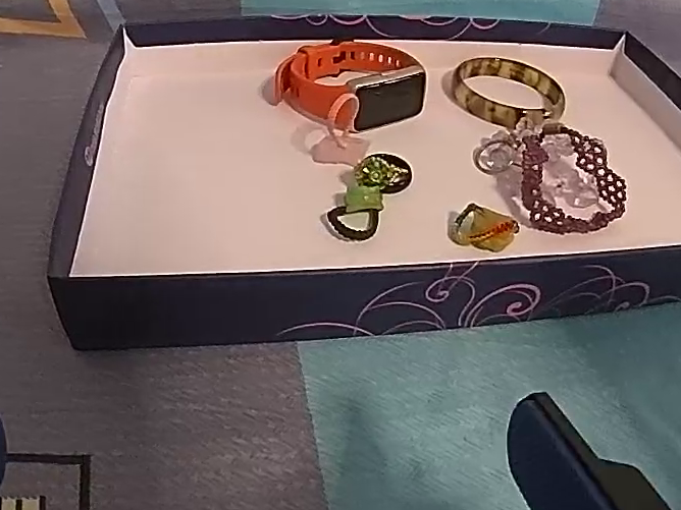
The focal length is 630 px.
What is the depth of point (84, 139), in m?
0.229
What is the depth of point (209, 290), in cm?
17.4
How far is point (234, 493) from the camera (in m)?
0.154
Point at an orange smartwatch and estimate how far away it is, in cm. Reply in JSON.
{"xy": [381, 97], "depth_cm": 27.1}
